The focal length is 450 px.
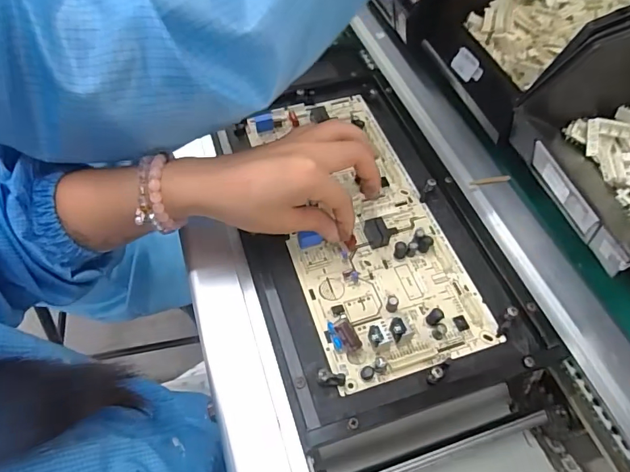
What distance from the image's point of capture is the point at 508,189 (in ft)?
1.335

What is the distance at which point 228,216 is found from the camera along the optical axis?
31.8 centimetres

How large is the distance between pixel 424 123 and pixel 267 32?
0.723ft

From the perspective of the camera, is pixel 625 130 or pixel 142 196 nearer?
pixel 142 196

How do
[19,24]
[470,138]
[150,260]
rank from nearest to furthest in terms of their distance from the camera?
[19,24] < [470,138] < [150,260]

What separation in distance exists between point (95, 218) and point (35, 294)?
75 millimetres

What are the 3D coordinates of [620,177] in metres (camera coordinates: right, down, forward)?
(0.248, -0.047, 0.370)

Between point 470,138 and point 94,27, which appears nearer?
point 94,27

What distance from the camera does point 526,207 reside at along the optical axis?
0.397 metres

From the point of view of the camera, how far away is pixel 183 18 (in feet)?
0.877

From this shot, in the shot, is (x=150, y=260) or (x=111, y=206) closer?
(x=111, y=206)

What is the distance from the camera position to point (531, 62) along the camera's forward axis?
1.316ft

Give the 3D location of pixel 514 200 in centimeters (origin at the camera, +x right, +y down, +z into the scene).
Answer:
(17.7, -3.2, 40.2)

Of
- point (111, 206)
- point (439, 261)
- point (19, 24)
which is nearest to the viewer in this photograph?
point (19, 24)

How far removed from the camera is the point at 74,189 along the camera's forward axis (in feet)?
1.030

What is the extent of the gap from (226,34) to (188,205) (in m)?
0.114

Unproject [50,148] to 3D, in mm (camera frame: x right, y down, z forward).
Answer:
(-183, -60, 305)

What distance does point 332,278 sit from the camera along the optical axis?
1.183 ft

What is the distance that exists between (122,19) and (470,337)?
0.314 m

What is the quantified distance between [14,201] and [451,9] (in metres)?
0.431

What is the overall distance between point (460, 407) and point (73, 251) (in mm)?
350

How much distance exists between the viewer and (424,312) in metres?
0.346

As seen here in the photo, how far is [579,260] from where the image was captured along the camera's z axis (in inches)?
14.39
